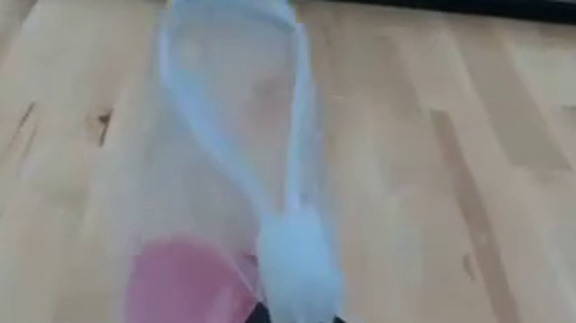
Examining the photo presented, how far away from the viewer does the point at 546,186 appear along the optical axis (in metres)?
0.412

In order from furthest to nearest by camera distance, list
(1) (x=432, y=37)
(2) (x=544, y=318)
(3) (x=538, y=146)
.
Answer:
(1) (x=432, y=37)
(3) (x=538, y=146)
(2) (x=544, y=318)

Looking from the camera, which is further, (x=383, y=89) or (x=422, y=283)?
(x=383, y=89)

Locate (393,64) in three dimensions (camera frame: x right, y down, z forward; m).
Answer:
(0.081, -0.074, 0.510)

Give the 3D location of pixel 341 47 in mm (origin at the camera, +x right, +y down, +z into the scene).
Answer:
(41, -90, 519)

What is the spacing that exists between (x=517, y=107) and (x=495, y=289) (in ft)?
0.627

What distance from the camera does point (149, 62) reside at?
46.4cm

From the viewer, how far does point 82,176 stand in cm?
35.8

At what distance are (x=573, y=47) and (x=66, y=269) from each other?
46.8 centimetres

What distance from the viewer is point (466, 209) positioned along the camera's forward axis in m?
0.384

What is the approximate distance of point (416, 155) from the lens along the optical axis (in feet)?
1.377

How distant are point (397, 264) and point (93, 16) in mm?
323

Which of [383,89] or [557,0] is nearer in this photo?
[383,89]

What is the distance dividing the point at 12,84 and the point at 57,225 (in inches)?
5.68

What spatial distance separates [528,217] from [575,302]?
0.211ft

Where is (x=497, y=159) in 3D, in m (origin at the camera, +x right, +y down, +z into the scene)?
(0.136, 0.000, 0.428)

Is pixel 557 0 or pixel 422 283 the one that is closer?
pixel 422 283

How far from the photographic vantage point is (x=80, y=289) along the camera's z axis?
295 millimetres

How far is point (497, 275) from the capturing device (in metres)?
0.343

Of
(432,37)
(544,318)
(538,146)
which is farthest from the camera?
(432,37)

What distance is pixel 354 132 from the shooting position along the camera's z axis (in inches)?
16.94

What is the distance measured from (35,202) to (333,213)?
0.168 metres

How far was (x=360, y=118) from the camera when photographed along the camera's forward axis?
0.444 m
